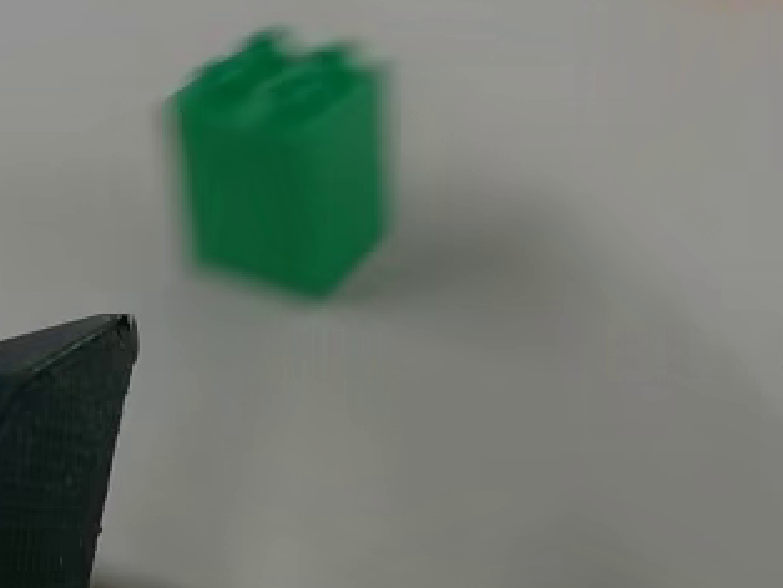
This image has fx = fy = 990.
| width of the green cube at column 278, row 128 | 3.8 centimeters. |
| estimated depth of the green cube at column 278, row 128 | 17.7 centimeters. |
